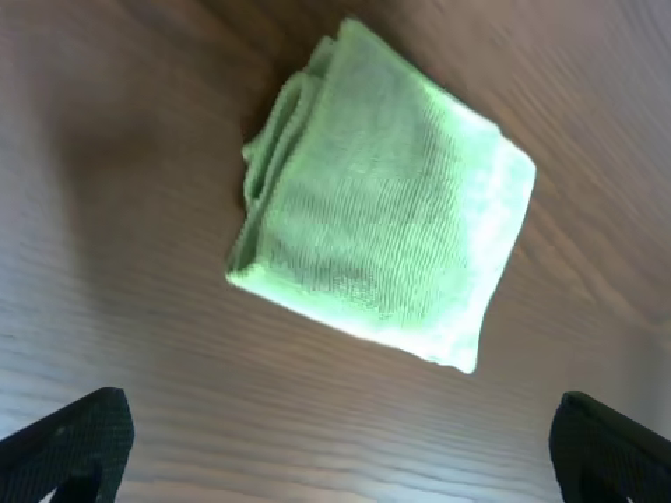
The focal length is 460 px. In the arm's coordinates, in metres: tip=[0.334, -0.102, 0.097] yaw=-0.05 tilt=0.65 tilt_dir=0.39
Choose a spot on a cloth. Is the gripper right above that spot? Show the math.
Cloth: at (382, 239)
Where the gripper would land: (182, 291)
Gap right in the image ~ 0.066 m
Gap up in the image ~ 0.021 m
Image right, in the arm's axes = (cos(yaw), sin(yaw)) = (cos(-0.05), sin(-0.05)) = (0.999, -0.050)
Image up, in the arm's axes = (-sin(yaw), cos(yaw)) = (0.050, 0.999)
Move = gap right * image right + gap up * image up = 0.066 * (0.999, -0.050) + 0.021 * (0.050, 0.999) = (0.067, 0.018) m
Target = tip + move = (0.334, -0.102) + (0.067, 0.018) = (0.401, -0.084) m
Length of the move = sqrt(0.067**2 + 0.018**2) = 0.069 m
Lined up (within 0.02 m)? 0.069 >= 0.02, so no
